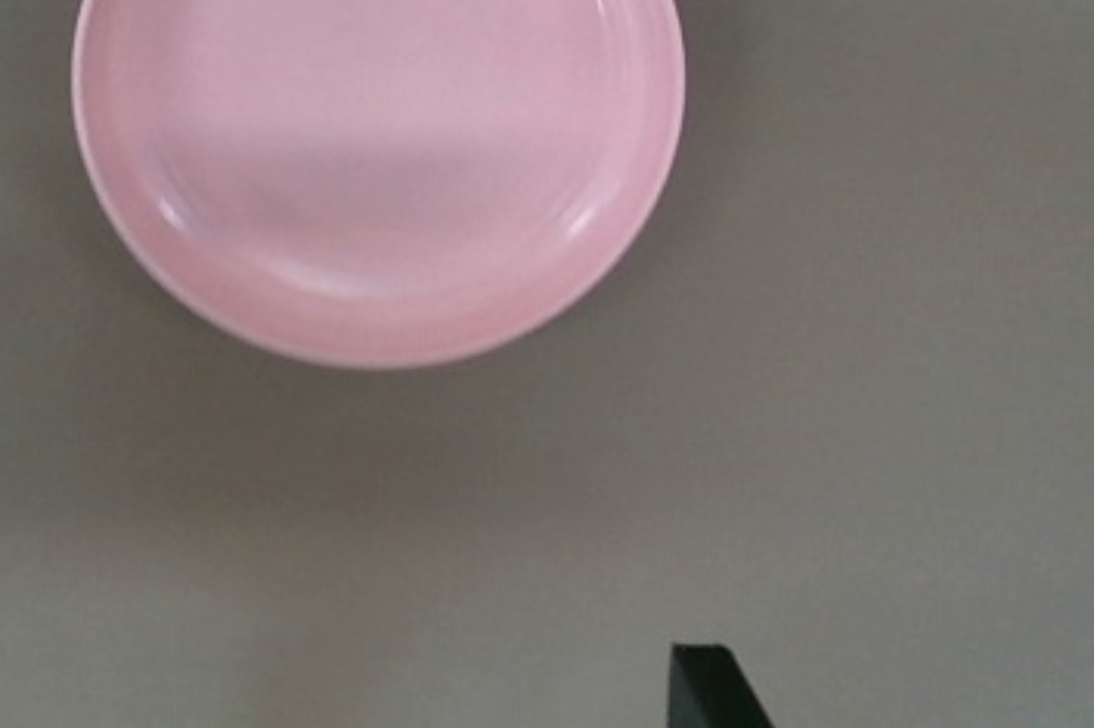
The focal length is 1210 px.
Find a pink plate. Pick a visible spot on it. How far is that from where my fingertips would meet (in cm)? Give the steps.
Where the fingertips would meet: at (318, 671), depth ≈ 16.4 cm
Pink plate: at (379, 82), depth ≈ 41.1 cm
Forward = object depth - fingertip depth = 41.1 - 16.4 = 24.7 cm
Right of the fingertips ≈ 0.5 cm
Down from the fingertips ≈ -10.9 cm
Distance = √(forward² + right² + down²) = √(24.7² + 0.5² + (-10.9)²) = 27.0 cm
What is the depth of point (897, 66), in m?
0.415
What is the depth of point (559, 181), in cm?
42.4
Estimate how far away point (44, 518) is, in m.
0.493
